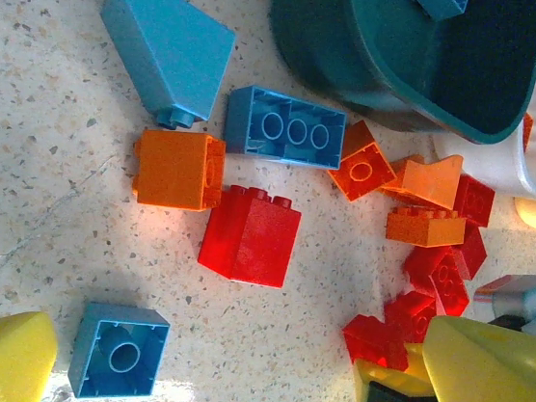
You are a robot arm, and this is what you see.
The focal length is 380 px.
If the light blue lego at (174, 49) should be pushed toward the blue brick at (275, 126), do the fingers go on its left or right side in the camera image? Left
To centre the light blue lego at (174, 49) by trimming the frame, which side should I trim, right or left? Right
